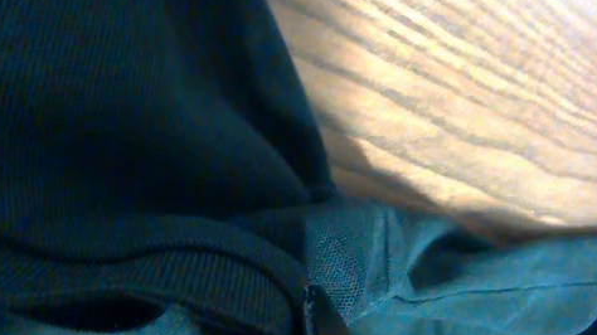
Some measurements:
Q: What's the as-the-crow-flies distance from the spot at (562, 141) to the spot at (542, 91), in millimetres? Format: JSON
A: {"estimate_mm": 47}
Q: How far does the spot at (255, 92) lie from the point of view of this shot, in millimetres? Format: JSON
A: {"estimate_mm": 115}
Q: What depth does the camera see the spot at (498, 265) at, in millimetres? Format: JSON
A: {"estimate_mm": 199}
